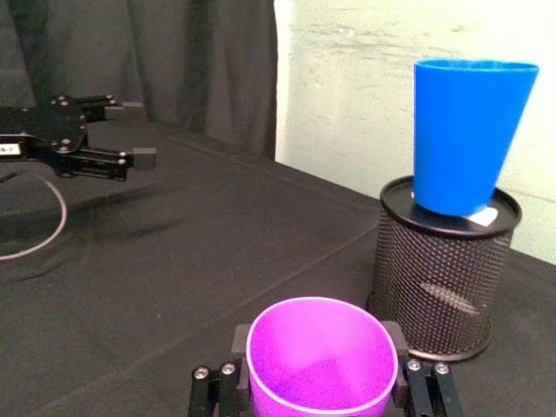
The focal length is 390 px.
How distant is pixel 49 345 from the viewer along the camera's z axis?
26.1cm

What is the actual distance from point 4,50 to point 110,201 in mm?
387

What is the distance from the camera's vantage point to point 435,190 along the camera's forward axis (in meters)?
0.224

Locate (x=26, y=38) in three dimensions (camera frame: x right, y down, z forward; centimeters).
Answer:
(-42.0, -28.5, 66.1)

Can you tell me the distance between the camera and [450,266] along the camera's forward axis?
0.719ft

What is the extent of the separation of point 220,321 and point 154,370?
0.192 feet

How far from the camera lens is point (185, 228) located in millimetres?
414

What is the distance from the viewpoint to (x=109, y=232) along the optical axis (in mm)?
404

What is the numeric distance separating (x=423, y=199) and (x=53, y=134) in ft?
0.934

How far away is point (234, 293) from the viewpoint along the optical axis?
0.316 metres

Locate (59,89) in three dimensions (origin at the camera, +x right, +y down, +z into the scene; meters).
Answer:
(-0.401, -0.218, 0.723)

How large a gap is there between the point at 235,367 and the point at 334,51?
2.645 feet

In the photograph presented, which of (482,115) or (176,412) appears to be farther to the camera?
(176,412)

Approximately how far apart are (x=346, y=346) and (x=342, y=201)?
336mm

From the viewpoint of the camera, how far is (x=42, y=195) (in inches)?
19.18

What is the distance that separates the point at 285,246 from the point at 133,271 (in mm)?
141

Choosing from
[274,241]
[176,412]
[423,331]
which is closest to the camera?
[176,412]

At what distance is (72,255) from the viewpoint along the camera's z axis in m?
0.362

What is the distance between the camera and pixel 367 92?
800 mm

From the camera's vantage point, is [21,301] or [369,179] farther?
[369,179]

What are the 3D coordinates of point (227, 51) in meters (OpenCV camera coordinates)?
(-0.112, -0.351, 0.876)

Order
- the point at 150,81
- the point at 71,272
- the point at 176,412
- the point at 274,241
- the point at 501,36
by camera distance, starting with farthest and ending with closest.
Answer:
the point at 150,81 → the point at 501,36 → the point at 274,241 → the point at 71,272 → the point at 176,412

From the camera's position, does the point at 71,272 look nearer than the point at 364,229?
Yes
